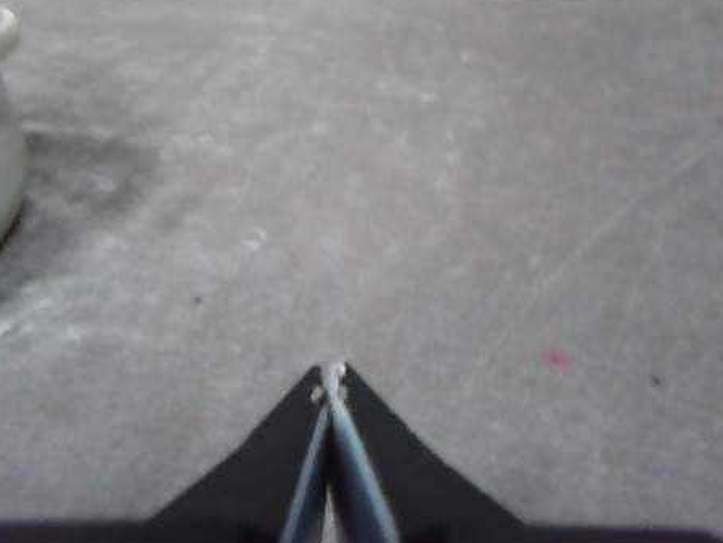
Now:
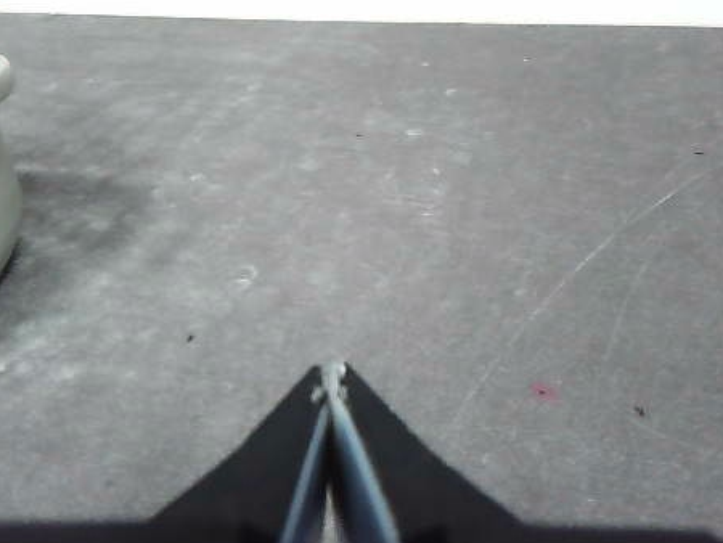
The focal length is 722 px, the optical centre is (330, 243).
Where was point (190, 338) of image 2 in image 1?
[198, 300]
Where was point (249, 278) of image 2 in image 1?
[258, 241]
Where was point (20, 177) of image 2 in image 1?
[26, 136]
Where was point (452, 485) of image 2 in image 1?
on the gripper
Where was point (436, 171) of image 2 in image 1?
[450, 136]
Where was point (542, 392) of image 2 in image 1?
[555, 360]
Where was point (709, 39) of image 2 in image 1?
out of view
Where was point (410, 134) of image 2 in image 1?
[424, 98]
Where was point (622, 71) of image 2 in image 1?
[643, 37]
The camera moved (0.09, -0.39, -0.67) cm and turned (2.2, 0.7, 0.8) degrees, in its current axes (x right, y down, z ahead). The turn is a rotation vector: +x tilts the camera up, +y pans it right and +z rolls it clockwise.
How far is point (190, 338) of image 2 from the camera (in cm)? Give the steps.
In image 1: (198, 300)
Lens distortion: small
Without the rotation = (198, 300) rotated by (-2.2, -0.7, -0.8) degrees = (189, 330)
Disparity in y = 330 - 338 = -8 px, too small to triangulate
Depth by eye ≈ 33.9 cm
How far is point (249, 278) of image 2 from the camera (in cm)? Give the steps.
In image 1: (258, 241)
Lens distortion: small
Without the rotation = (258, 241) rotated by (-2.2, -0.7, -0.8) degrees = (249, 270)
Disparity in y = 270 - 278 = -8 px, too small to triangulate
Depth by eye ≈ 37.7 cm
